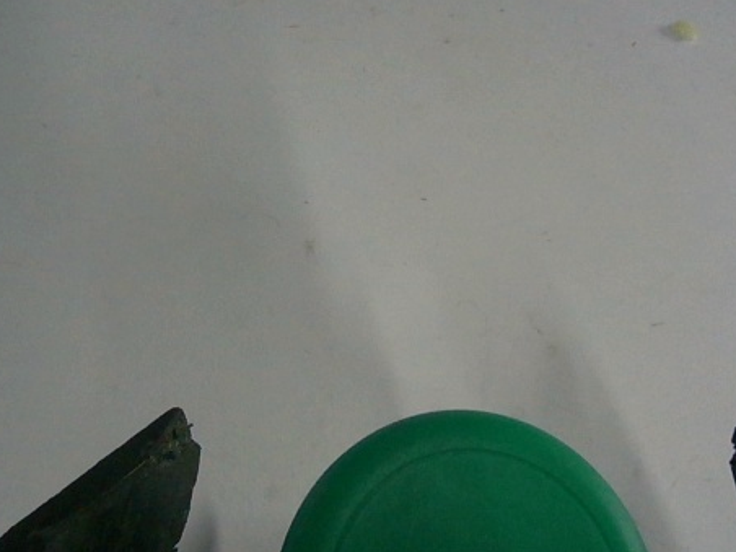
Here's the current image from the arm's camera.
(1) How much distance separates the camera from the green button at (468,541) in millimetres?
Solution: The distance from the camera to the green button at (468,541) is 68 mm.
(2) How far is the green button at (468,541) away from the point at (725,87) in millimetres?
Solution: In the real scene, the green button at (468,541) and the point at (725,87) are separated by 192 mm, point to point.
(3) quick q: the point at (184,0) farther from cam than the point at (119,471)? Yes or no?
Solution: yes
(4) The point at (694,127) and the point at (101,321): which of them is farther from the lens?
Solution: Depth comparison of the point at (694,127) and the point at (101,321): the farther is the point at (694,127).
(5) distance camera the point at (720,383)
(Unit: millimetres)
Solution: The z-distance from the camera to the point at (720,383) is 154 mm.
(6) For the point at (725,87) and the point at (629,298), which is farther from the camera?
Solution: Between the point at (725,87) and the point at (629,298), the more distant from the lens is the point at (725,87).
(7) What is the Euclidean distance between the point at (694,127) and the point at (629,298) in millimetres?
Solution: The segment joining the point at (694,127) and the point at (629,298) has a length of 68 mm.
